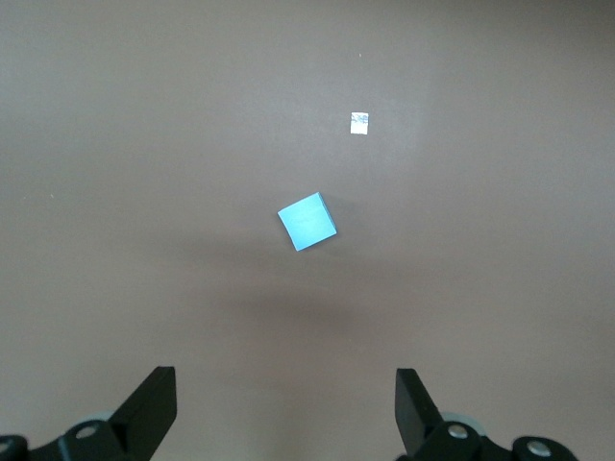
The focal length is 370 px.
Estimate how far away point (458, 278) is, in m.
0.571
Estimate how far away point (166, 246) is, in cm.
57.4
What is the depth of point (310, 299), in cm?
58.2
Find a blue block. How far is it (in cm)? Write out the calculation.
Pixel: (308, 223)
Endpoints: (288, 232), (328, 212)
Size in pixels = sqrt((328 - 288)**2 + (232 - 212)**2) = 45 px
Real size ~ 6.0 cm
Depth = focal length * real size / size in pixels = 370 * 6.0 / 45 = 49.3 cm
